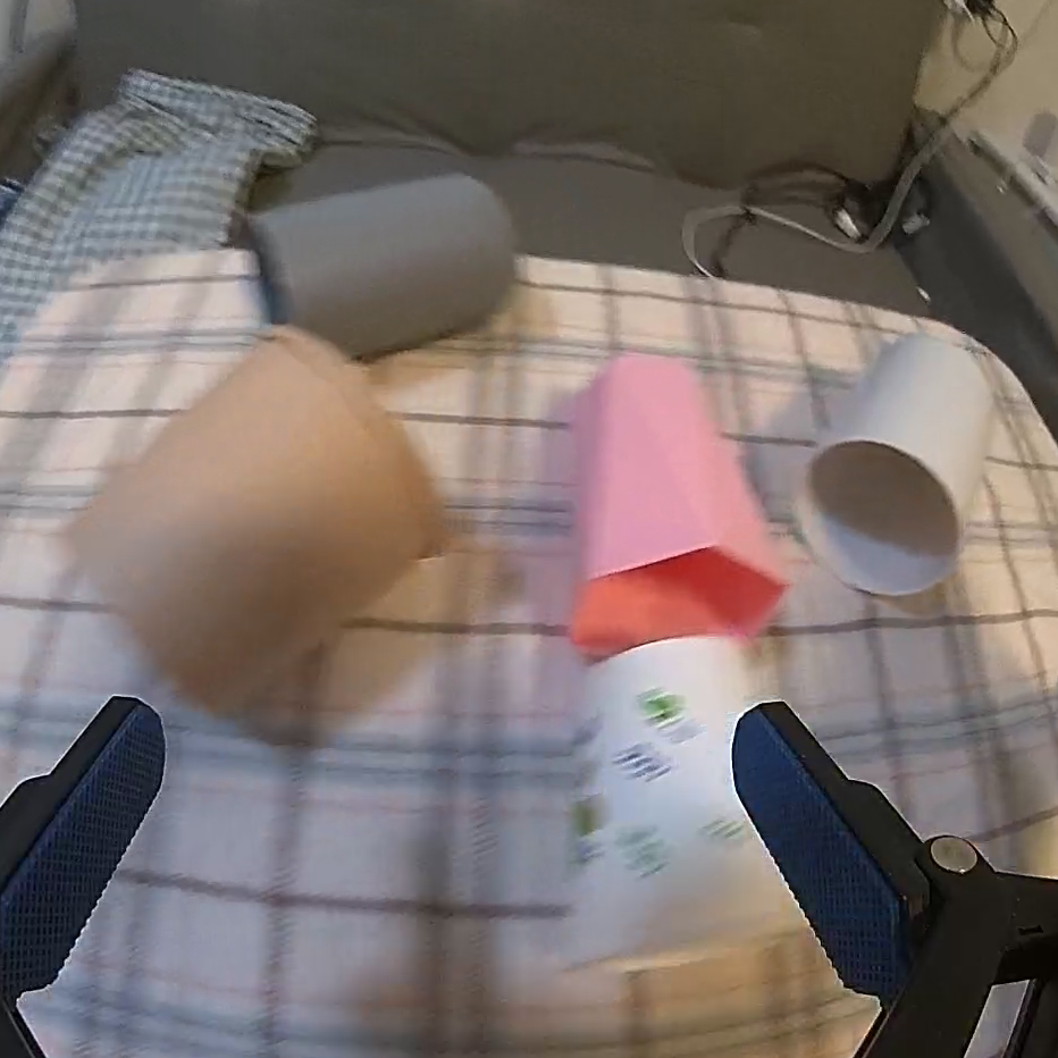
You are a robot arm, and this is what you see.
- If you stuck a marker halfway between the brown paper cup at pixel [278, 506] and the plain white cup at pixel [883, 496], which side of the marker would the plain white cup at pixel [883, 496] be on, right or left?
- right
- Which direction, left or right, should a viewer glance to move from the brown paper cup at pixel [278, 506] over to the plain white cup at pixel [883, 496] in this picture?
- right
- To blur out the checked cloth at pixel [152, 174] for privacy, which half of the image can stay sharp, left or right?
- right
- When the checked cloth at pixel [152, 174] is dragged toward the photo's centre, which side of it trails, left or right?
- left
